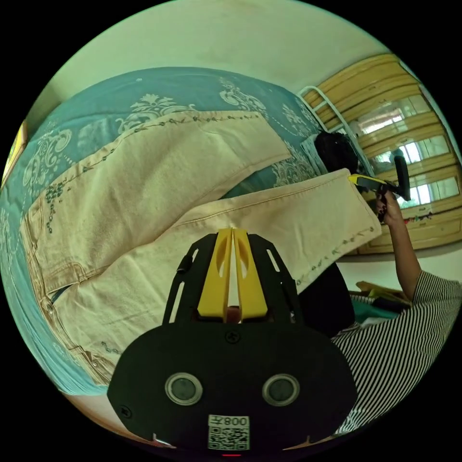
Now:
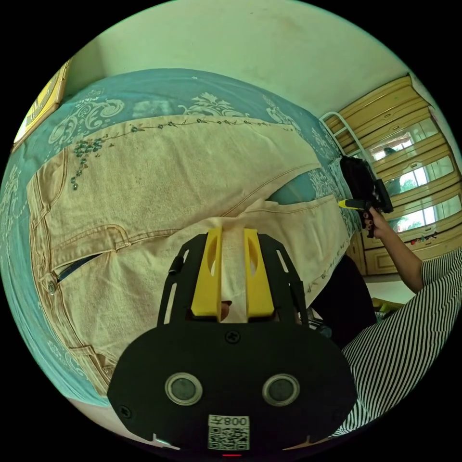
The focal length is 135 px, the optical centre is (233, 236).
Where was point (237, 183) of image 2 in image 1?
[165, 200]
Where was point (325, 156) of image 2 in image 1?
[297, 134]
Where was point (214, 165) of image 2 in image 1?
[141, 188]
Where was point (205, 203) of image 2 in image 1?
[134, 231]
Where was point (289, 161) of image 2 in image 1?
[240, 153]
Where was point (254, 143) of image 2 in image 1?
[192, 144]
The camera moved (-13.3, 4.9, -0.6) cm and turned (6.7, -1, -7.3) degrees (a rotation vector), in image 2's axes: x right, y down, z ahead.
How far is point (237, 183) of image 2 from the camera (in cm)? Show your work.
Same point in image 1: (165, 200)
Lens distortion: too large to triangulate
Estimated depth ≈ 26.5 cm
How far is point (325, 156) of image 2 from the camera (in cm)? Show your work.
Same point in image 1: (297, 134)
Lens distortion: too large to triangulate
Estimated depth ≈ 62.1 cm
